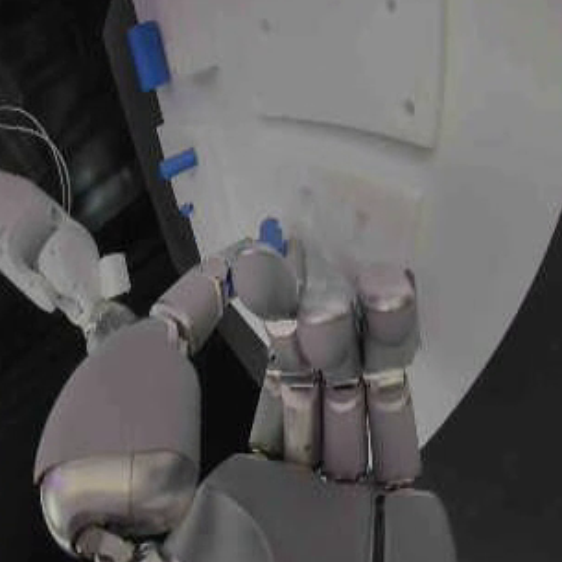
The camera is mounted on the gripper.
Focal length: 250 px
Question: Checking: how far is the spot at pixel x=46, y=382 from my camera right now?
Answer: Around 88.2 cm

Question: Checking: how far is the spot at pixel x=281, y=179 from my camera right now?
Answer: Around 15.8 cm

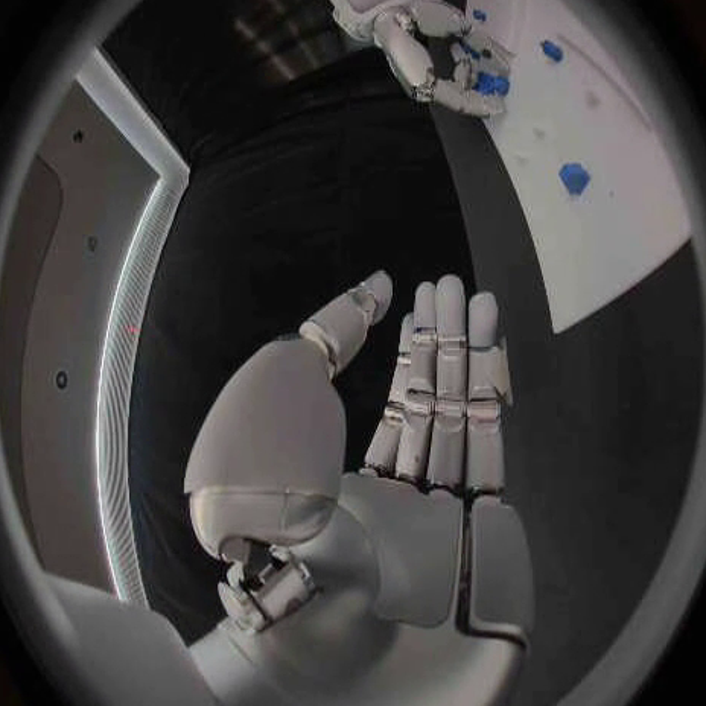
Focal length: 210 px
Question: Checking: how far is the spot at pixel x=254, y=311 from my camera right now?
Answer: Around 75.4 cm

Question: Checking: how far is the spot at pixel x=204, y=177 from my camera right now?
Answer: Around 119.4 cm

